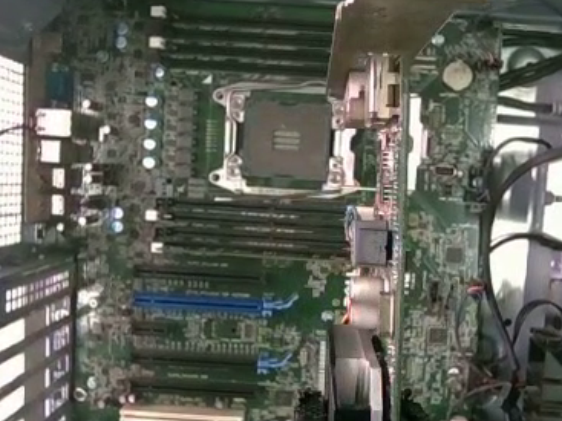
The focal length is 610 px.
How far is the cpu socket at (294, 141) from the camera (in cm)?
41.8
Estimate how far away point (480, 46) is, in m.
0.408
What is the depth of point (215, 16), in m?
0.405
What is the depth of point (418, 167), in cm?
36.8
